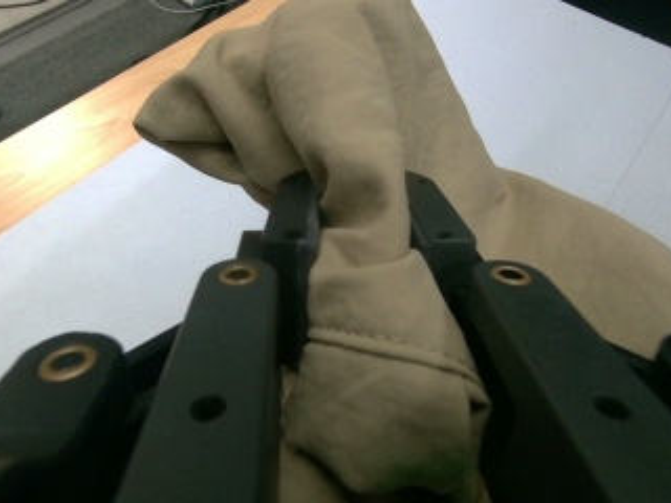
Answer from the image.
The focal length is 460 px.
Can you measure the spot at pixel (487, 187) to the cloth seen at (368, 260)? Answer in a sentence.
The distance separating the spot at pixel (487, 187) and the cloth seen at (368, 260) is roughly 88 mm.

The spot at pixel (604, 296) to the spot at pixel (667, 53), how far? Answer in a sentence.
As the crow flies, the spot at pixel (604, 296) to the spot at pixel (667, 53) is 455 mm.

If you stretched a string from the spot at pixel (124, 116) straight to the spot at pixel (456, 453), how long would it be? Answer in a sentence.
As the crow flies, the spot at pixel (124, 116) to the spot at pixel (456, 453) is 391 mm.

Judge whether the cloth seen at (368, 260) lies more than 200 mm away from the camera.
No

